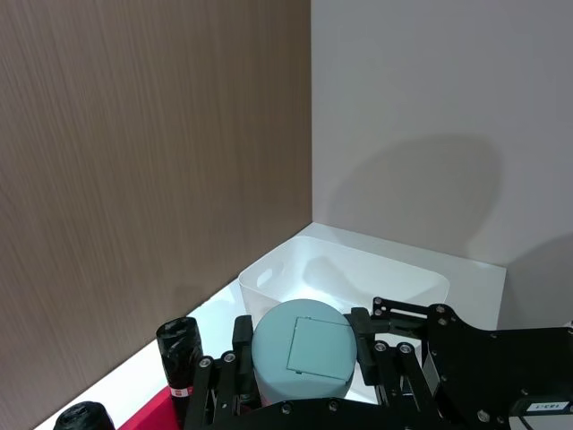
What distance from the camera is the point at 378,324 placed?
0.796 ft

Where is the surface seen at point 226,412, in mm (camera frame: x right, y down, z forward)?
(-24, 80, 138)

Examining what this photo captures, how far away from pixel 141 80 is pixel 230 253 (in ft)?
1.234

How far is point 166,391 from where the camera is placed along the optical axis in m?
0.431

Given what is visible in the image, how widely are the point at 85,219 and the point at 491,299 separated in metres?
0.712

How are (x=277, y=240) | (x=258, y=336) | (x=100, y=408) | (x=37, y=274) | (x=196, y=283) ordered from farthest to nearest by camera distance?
(x=277, y=240) > (x=196, y=283) > (x=37, y=274) > (x=100, y=408) > (x=258, y=336)

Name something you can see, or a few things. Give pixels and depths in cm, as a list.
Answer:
- lid (303,348): 16.3 cm

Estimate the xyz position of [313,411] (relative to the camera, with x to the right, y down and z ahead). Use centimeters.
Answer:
(1.0, 7.4, 12.9)

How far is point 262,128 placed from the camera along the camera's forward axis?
0.746 metres

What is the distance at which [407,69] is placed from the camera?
72.6 cm

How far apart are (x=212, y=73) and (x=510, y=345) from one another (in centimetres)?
57.0

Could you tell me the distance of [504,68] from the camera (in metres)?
0.637

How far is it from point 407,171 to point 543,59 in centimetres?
31.4

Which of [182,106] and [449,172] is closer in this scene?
[182,106]

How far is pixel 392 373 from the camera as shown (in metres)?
0.146

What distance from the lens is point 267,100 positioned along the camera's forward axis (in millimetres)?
741

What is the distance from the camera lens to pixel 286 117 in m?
0.812

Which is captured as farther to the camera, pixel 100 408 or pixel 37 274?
pixel 37 274
